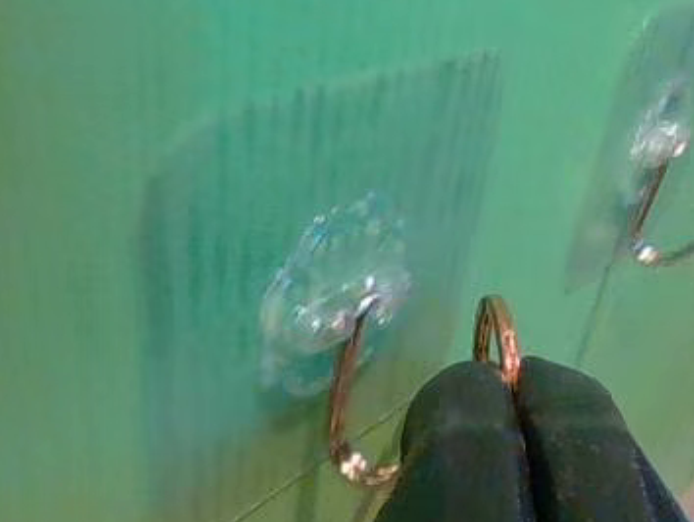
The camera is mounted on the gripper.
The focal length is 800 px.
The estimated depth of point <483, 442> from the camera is 8 centimeters.
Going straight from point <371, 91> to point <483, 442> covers 4 centimeters.
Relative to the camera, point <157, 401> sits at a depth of 8 centimeters.
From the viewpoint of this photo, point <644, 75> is 13 centimeters away.
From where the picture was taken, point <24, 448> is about 7 centimeters away.
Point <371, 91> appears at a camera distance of 9 centimeters.
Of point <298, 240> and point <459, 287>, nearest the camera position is point <298, 240>.
